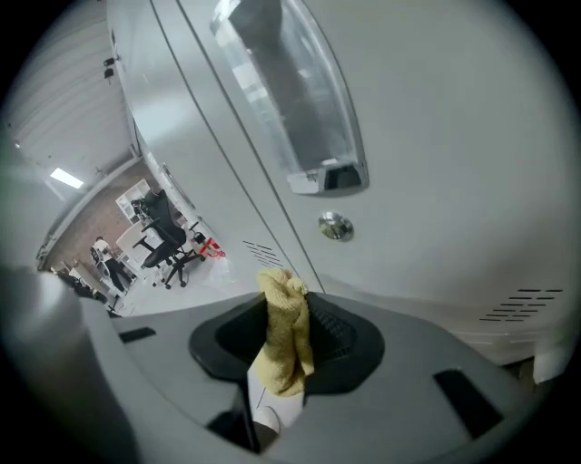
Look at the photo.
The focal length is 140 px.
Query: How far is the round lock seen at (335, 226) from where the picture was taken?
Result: 3.3 inches.
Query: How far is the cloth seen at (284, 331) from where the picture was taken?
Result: 3.5 inches.
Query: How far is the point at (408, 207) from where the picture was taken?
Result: 2.0 inches.
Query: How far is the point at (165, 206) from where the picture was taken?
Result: 52.3 inches.
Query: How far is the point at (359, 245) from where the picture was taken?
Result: 3.3 inches.
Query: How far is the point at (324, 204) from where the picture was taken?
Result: 3.0 inches.
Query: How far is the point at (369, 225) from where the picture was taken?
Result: 2.7 inches.
